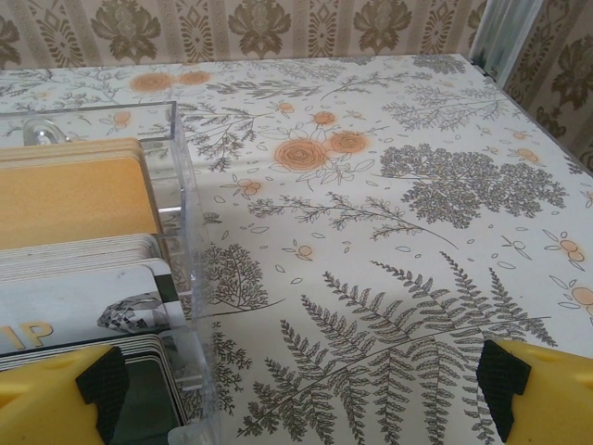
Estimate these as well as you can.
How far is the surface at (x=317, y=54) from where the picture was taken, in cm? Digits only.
42.0
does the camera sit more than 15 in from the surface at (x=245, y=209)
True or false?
False.
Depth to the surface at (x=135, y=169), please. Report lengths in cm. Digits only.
11.5
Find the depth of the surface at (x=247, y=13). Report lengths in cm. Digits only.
37.7
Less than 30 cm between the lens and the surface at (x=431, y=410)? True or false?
True.
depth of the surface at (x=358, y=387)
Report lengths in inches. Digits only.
6.4
